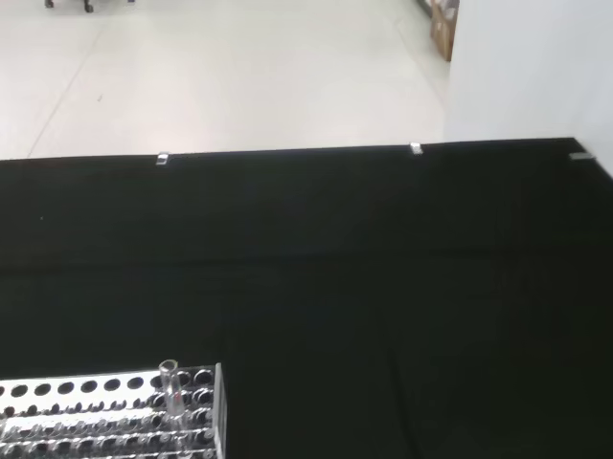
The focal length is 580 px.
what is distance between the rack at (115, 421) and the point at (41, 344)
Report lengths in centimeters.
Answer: 20 cm.
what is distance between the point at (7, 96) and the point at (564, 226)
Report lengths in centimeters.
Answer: 272 cm.
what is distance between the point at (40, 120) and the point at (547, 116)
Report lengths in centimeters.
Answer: 219 cm.
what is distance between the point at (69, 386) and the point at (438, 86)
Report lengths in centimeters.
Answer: 264 cm.
